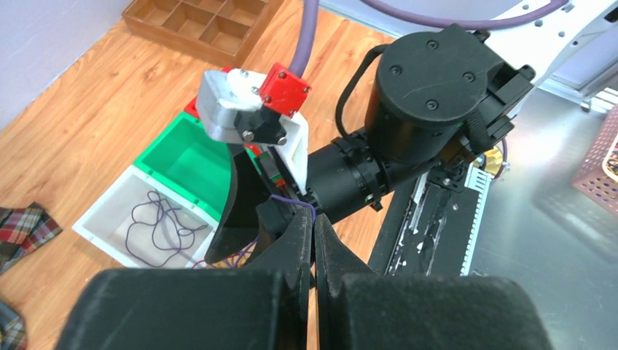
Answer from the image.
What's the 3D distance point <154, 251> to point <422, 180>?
493 millimeters

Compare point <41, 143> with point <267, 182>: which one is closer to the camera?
point <267, 182>

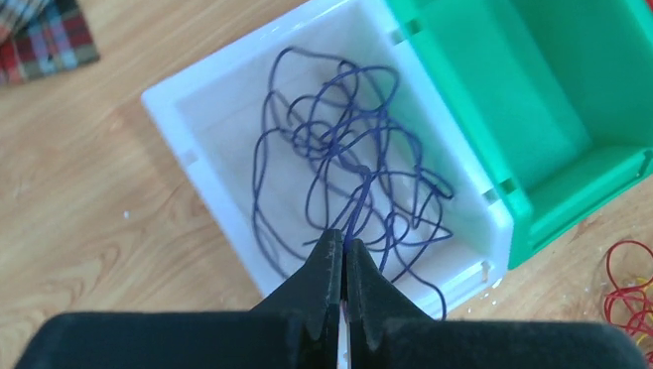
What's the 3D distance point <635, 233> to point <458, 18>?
196 millimeters

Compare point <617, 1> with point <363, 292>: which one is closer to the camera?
point <363, 292>

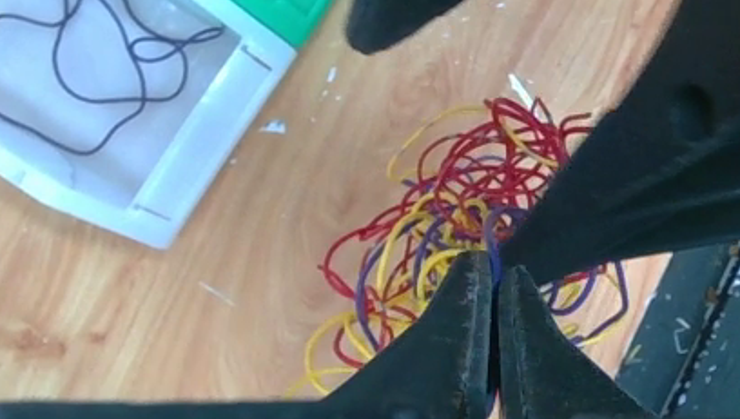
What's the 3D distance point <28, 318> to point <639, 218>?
386 millimeters

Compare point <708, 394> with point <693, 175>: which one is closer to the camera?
point <693, 175>

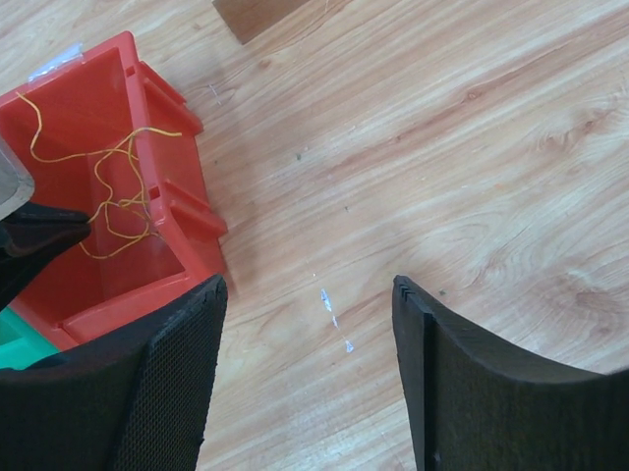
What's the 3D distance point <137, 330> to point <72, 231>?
199 millimeters

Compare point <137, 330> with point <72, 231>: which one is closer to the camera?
point <137, 330>

